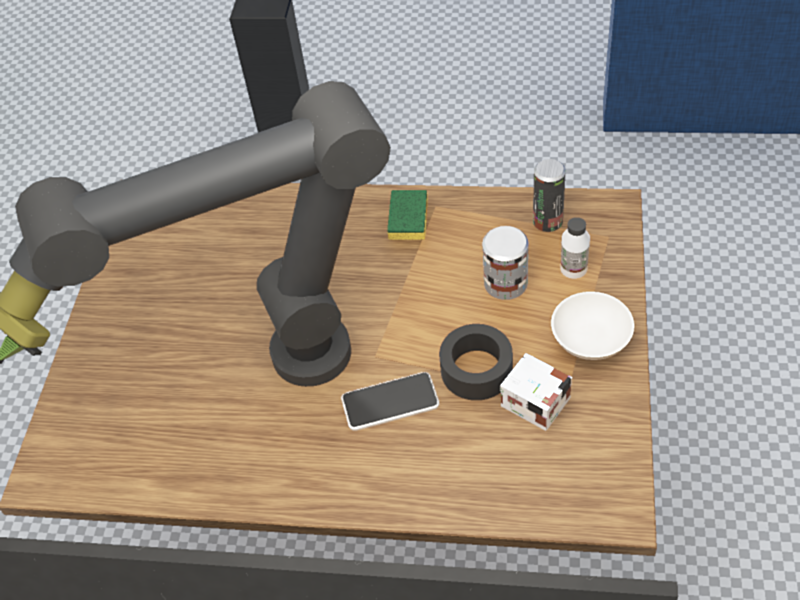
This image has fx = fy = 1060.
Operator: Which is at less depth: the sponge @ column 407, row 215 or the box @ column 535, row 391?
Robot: the box
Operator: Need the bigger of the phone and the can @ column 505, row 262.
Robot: the phone
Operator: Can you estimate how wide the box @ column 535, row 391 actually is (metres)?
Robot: 0.10 metres
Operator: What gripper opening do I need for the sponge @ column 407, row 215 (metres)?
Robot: 0.07 metres
